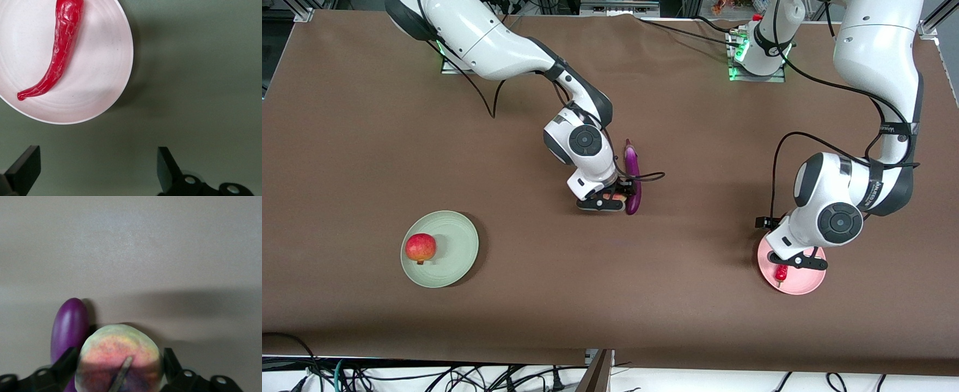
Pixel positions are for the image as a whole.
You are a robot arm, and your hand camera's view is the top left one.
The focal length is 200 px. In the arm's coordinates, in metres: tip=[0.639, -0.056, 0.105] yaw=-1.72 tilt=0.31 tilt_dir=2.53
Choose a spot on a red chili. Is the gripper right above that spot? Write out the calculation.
Red chili: pixel (56, 47)
Going straight down, the gripper lands at: (113, 101)
Error right in the picture ~ -0.065 m
Error up in the picture ~ 0.066 m
Picture right, in the arm's axes = (cos(yaw), sin(yaw)) = (cos(-1.72), sin(-1.72)) = (-0.149, -0.989)
Picture up, in the arm's axes = (-sin(yaw), cos(yaw)) = (0.989, -0.149)
Move = error right * picture right + error up * picture up = -0.065 * (-0.149, -0.989) + 0.066 * (0.989, -0.149) = (0.075, 0.054) m
Target = tip + move = (0.639, -0.056) + (0.075, 0.054) = (0.714, -0.002) m
Length of the move = sqrt(0.075**2 + 0.054**2) = 0.092 m
Lined up (within 0.02 m)? 0.092 >= 0.02, so no
